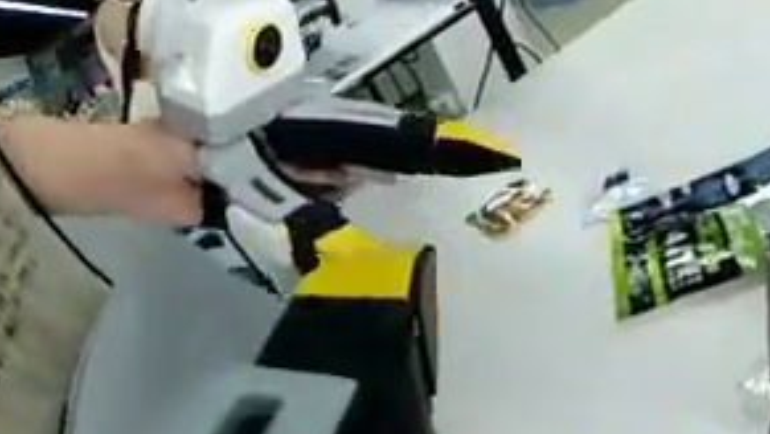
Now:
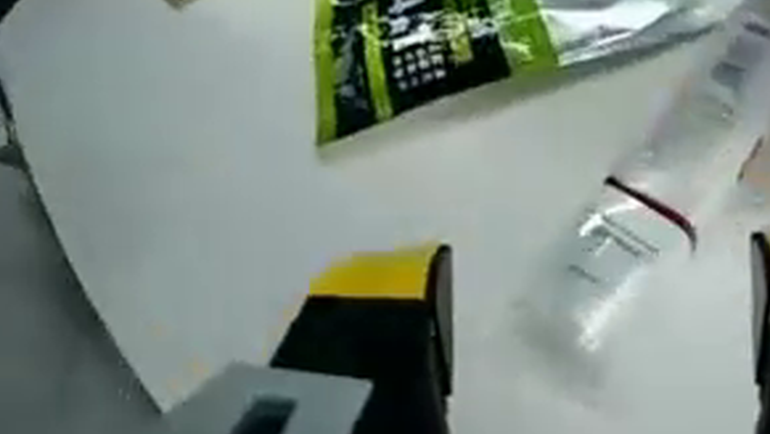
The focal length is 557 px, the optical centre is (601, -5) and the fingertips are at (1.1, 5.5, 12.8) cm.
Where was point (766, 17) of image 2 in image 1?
out of view
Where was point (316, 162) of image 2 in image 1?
[615, 332]
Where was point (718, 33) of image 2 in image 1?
out of view
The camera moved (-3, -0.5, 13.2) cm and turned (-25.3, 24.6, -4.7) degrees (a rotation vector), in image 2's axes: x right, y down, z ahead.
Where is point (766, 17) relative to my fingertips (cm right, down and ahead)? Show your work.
In image 1: out of view, so can't triangulate
Depth by eye ≈ 16.7 cm
Right of the camera ≈ 5.1 cm
Down from the camera ≈ 0.7 cm
Offset = (right, down, depth) − fingertips = (5.1, 0.7, 16.7) − (1.1, 5.5, 12.8) = (4.0, -4.8, 3.9) cm
Would closing now pinch that exact spot? no
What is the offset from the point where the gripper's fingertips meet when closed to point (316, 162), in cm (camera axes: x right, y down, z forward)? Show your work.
In image 1: (615, 332)
Lens distortion: too large to triangulate
Depth by eye ≈ 17.6 cm
Right of the camera ≈ -10.3 cm
Down from the camera ≈ 6.1 cm
Offset = (right, down, depth) − fingertips = (-10.3, 6.1, 17.6) − (1.1, 5.5, 12.8) = (-11.4, 0.6, 4.8) cm
Would closing now pinch that exact spot? no
